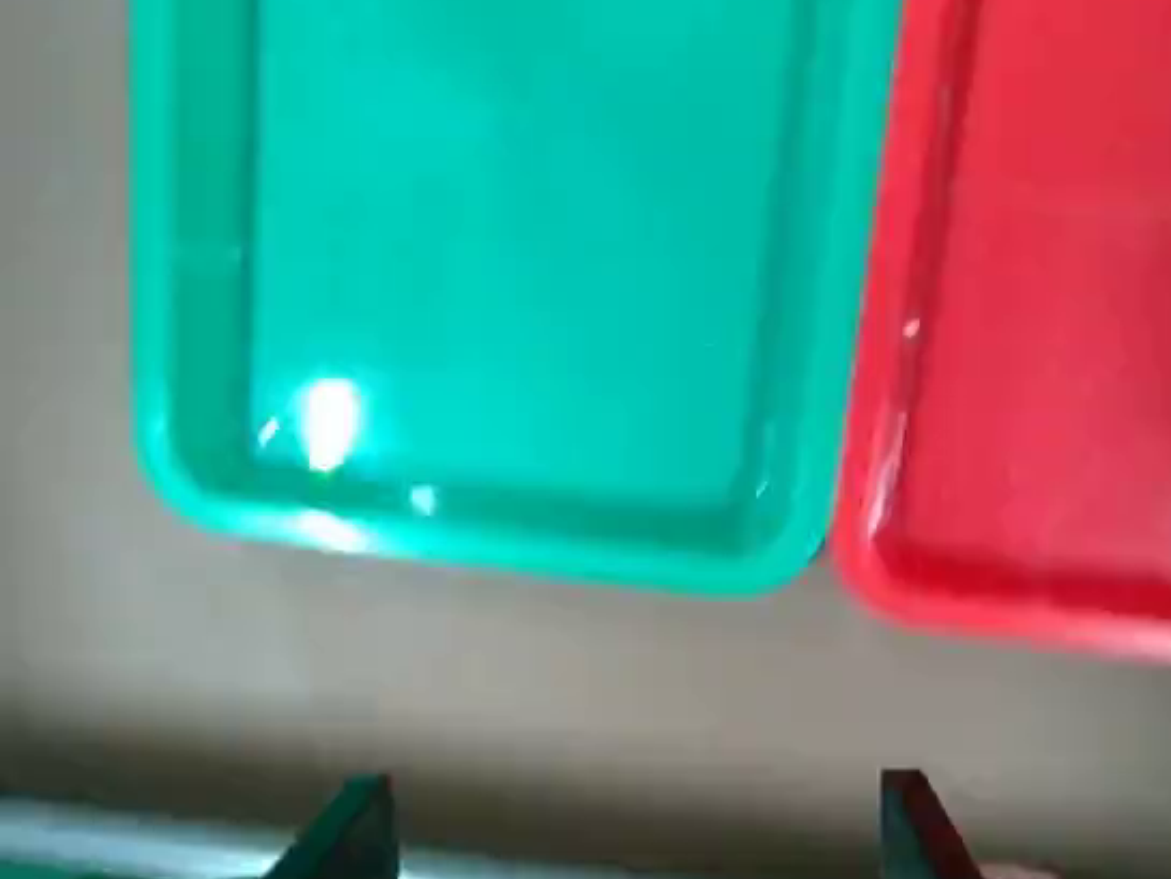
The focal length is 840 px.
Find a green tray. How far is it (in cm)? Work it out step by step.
Pixel: (499, 243)
Edges: (134, 279), (860, 279)
Span in the image = 860 - 134 = 726 px
Physical span ~ 26.5 cm
Depth = focal length * physical span / span in the image = 840 * 26.5 / 726 = 30.7 cm
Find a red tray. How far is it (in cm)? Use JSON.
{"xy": [1081, 469], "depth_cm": 32.1}
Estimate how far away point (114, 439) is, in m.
0.344
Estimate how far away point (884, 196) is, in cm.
28.3
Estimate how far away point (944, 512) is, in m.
0.328
